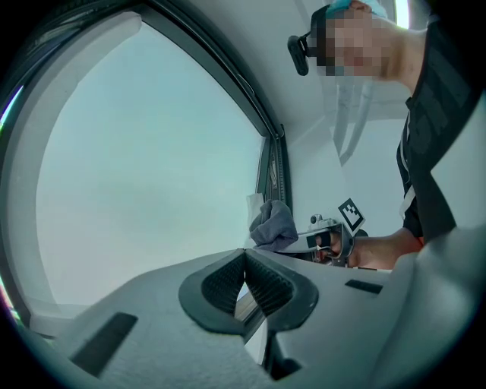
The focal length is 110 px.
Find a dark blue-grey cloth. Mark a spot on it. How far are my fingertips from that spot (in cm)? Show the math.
Where the fingertips would meet: at (250, 245), depth ≈ 11.0 cm
Dark blue-grey cloth: at (272, 230), depth ≈ 15.4 cm
Forward = object depth − fingertip depth = 15.4 − 11.0 = 4.4 cm
Right of the fingertips ≈ 3.4 cm
Down from the fingertips ≈ -0.1 cm
Straight-line distance = √(forward² + right² + down²) = √(4.4² + 3.4² + (-0.1)²) = 5.6 cm
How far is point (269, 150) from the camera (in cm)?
60.9
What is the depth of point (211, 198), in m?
0.372
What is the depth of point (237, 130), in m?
0.454
